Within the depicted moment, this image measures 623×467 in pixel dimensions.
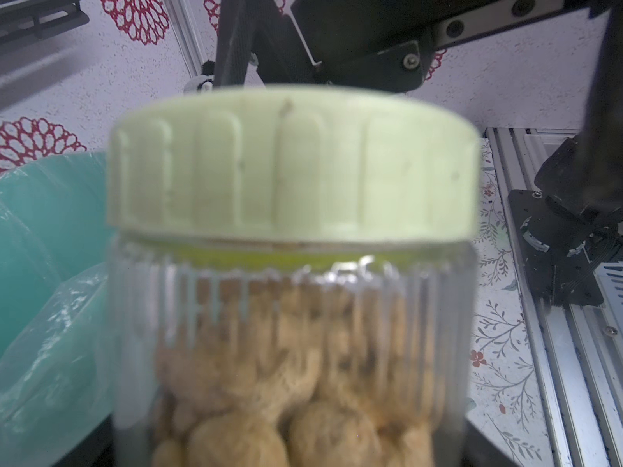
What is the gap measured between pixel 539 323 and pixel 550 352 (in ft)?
0.112

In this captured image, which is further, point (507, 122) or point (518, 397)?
point (507, 122)

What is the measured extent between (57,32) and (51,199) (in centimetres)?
29.6

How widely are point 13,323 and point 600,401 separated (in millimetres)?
592

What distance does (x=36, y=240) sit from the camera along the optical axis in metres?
0.232

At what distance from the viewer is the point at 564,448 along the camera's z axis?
0.282 metres

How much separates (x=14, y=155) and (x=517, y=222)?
0.824m

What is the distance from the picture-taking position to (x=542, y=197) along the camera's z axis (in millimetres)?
466

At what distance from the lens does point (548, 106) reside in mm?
589

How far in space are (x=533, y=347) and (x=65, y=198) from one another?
1.814ft

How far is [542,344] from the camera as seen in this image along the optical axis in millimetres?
348

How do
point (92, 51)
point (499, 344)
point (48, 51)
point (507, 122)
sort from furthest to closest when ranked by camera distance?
1. point (507, 122)
2. point (92, 51)
3. point (48, 51)
4. point (499, 344)

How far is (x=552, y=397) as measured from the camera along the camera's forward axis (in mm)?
311

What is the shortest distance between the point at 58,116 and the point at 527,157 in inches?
35.15

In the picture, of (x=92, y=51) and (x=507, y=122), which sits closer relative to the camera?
(x=92, y=51)

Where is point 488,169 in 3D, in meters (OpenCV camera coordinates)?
(0.346, -0.119, 0.545)

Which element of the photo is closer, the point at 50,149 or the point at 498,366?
the point at 498,366

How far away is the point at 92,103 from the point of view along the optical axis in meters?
0.485

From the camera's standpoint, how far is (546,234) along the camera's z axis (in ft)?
1.356

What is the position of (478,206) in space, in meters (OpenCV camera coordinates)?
(0.294, -0.046, 0.491)

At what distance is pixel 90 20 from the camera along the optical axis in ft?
1.530

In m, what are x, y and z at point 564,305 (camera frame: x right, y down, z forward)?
(0.330, 0.088, 0.373)

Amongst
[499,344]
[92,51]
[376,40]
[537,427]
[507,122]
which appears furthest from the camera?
[507,122]
